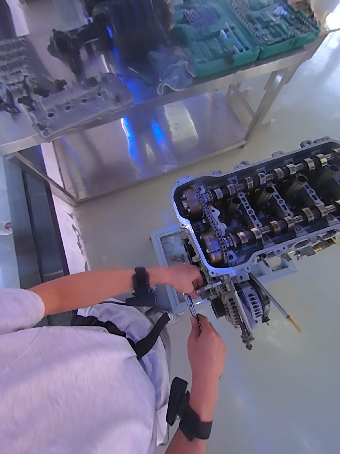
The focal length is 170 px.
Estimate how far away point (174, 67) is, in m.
0.843
